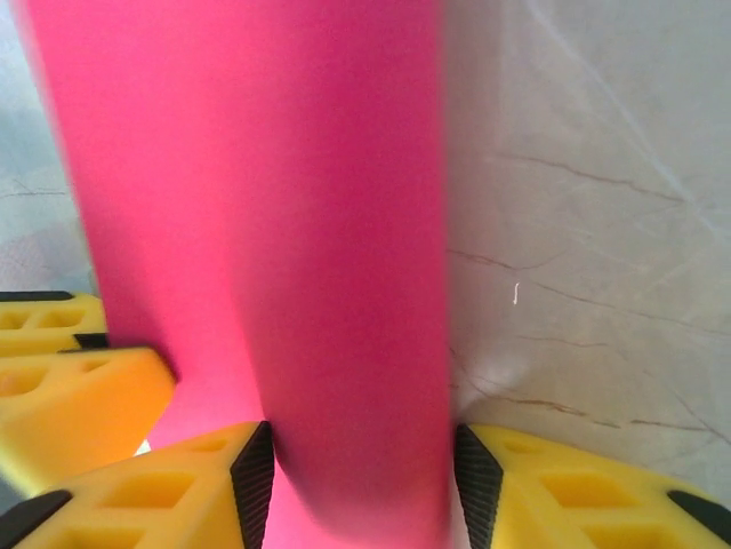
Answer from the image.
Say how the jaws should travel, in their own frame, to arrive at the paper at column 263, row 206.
Using the gripper's own axes, the move from the fingertips to the paper at column 263, row 206 is 19 millimeters left, 49 millimeters up and 8 millimeters forward.

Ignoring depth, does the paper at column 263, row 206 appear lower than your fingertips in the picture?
No.

